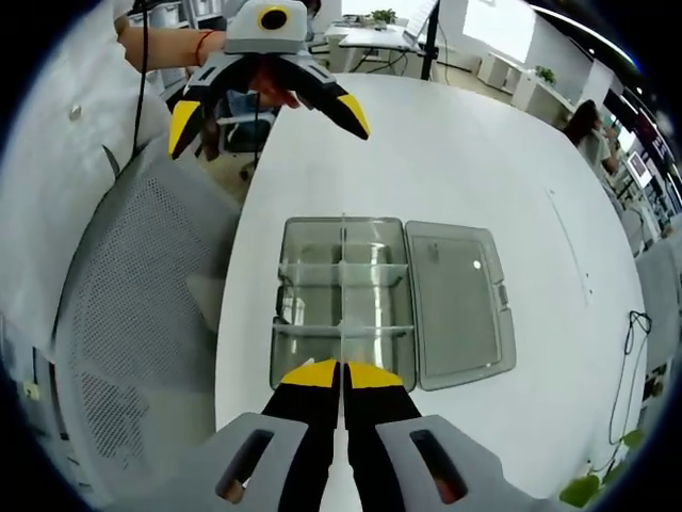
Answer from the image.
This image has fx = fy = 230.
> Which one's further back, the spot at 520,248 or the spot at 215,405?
spot at 520,248
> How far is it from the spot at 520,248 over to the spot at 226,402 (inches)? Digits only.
16.6
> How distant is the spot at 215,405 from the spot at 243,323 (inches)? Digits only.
4.0
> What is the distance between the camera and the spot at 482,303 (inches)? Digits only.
7.8
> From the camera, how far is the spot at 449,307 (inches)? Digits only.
7.8
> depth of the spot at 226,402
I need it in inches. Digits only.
7.0
